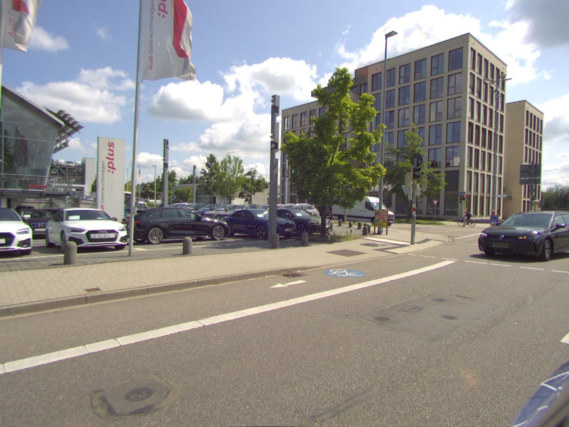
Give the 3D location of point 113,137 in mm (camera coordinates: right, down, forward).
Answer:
(-7618, -3250, 15377)

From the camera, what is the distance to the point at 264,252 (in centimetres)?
1069

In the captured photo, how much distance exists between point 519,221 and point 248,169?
34.7m

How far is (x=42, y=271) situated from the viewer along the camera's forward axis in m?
6.88

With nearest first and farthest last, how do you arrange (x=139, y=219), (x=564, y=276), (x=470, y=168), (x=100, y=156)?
(x=564, y=276)
(x=139, y=219)
(x=100, y=156)
(x=470, y=168)

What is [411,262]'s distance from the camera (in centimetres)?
994

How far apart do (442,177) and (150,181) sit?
60.0 m

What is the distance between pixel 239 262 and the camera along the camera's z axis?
349 inches

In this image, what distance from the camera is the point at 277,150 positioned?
48.7ft

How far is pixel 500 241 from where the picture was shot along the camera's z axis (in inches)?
452

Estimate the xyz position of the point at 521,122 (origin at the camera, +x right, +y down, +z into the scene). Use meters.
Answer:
(47.16, -17.47, 72.43)

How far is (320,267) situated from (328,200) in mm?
5624

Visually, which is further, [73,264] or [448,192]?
[448,192]

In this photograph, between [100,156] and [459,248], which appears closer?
[459,248]

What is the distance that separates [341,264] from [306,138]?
20.1 feet

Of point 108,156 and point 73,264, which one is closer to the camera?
point 73,264

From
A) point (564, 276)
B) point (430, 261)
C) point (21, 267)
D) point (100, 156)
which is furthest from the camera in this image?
point (100, 156)

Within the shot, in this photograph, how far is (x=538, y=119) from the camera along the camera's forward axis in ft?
253

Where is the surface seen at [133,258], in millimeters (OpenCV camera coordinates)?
(-3743, 1080, 8616)

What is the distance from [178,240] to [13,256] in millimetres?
6888

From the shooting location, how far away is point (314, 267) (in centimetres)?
910

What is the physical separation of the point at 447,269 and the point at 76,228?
10.4 meters

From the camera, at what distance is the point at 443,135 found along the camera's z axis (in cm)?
5475
